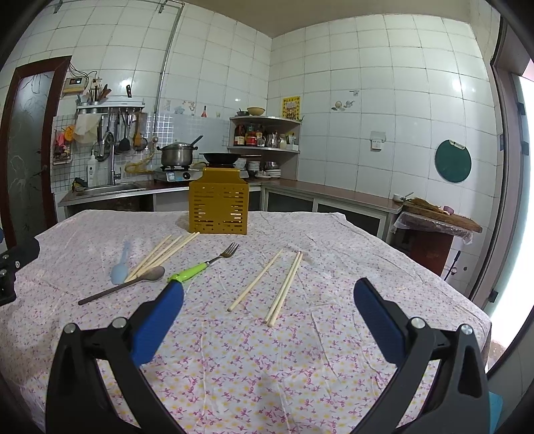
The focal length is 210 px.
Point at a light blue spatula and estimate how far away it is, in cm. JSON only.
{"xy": [121, 265], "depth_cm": 30.2}
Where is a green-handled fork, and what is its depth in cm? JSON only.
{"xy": [204, 265], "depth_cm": 34.6}
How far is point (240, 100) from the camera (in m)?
1.99
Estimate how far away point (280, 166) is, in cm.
228.6
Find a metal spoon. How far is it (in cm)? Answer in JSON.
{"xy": [127, 284], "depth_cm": 25.4}
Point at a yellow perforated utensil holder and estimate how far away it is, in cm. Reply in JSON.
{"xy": [219, 206], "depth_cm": 50.2}
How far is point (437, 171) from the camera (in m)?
1.19
